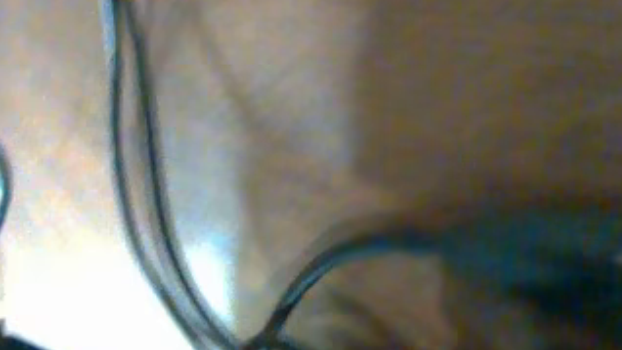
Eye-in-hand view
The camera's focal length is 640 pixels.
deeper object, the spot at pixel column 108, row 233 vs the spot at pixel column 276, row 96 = the spot at pixel column 108, row 233
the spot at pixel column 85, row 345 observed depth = 38.6 cm
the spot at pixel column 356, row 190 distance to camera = 12.4 cm
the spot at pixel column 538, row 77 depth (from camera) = 8.5 cm
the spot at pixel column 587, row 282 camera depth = 8.4 cm
